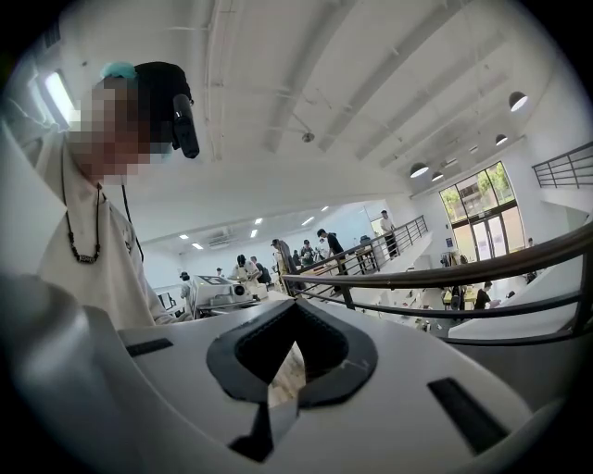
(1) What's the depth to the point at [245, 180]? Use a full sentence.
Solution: The distance between the camera and the point at [245, 180] comes out to 2.73 metres.
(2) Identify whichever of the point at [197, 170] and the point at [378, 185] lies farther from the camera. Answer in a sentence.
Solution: Between the point at [197, 170] and the point at [378, 185], the one lying at greater depth is the point at [378, 185].
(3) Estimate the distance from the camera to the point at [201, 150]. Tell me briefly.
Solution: The depth of the point at [201, 150] is 2.06 metres.
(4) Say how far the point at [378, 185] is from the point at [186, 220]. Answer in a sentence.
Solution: Measured point to point, the point at [378, 185] and the point at [186, 220] are 5.64 metres apart.
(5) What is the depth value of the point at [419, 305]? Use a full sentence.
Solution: The distance between the camera and the point at [419, 305] comes out to 3.78 metres.
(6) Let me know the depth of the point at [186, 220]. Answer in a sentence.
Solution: From the viewpoint of this photo, the point at [186, 220] is 2.14 metres away.
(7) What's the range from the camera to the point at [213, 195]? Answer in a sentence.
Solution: From the lens, the point at [213, 195] is about 2.42 metres away.
